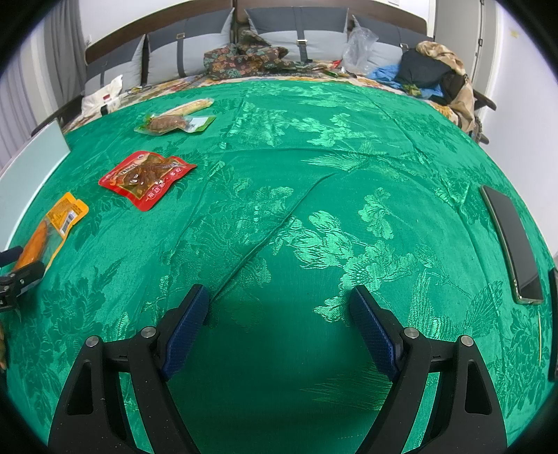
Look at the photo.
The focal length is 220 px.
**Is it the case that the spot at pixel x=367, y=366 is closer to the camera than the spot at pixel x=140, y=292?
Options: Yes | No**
Yes

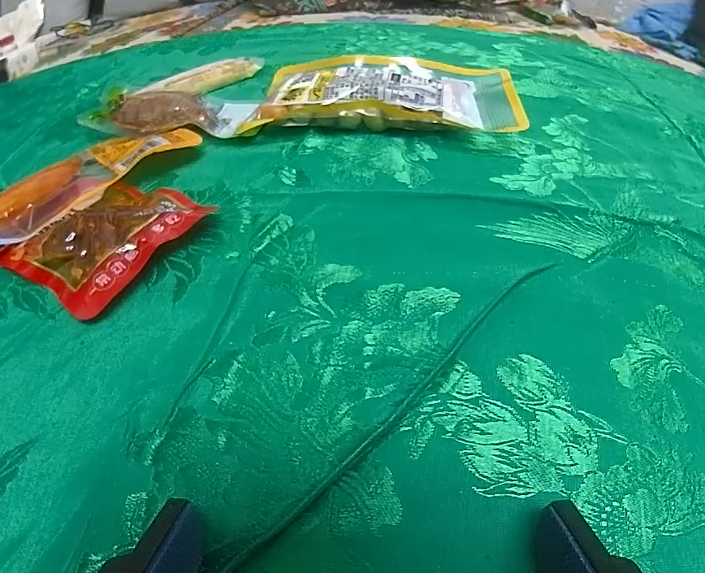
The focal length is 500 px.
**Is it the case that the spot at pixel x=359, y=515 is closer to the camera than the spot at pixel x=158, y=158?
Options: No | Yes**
Yes

